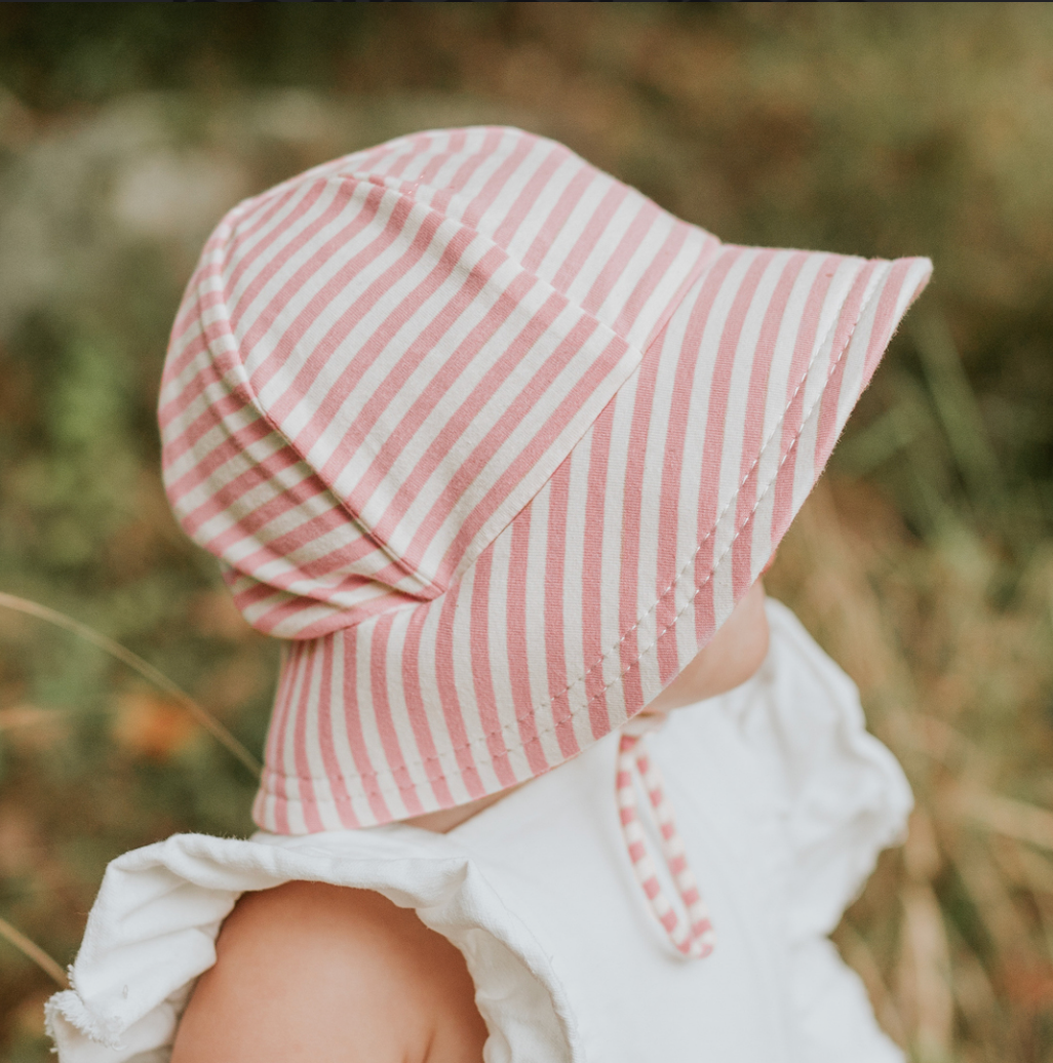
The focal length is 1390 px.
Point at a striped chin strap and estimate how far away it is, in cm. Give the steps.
Position in the image: (672, 844)
Edges: (625, 725), (694, 958)
Span in the image = √((694 - 625)² + (958 - 725)²) = 243 px
True span ≈ 7.9 cm
Depth = focal length · true span / span in the image = 1390 · 7.9 / 243 = 45.2 cm
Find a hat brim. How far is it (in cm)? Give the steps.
Position in the image: (594, 558)
Edges: (270, 829), (925, 261)
Span in the image = √((925 - 270)² + (829 - 261)²) = 867 px
True span ≈ 24.0 cm
Depth = focal length · true span / span in the image = 1390 · 24.0 / 867 = 38.5 cm
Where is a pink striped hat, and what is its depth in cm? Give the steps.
Position in the image: (495, 451)
Edges: (256, 802), (926, 261)
Span in the image = √((926 - 256)² + (802 - 261)²) = 861 px
True span ≈ 24.4 cm
Depth = focal length · true span / span in the image = 1390 · 24.4 / 861 = 39.4 cm
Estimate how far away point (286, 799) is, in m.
0.414
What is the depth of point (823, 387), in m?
0.380
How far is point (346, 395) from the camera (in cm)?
39.2
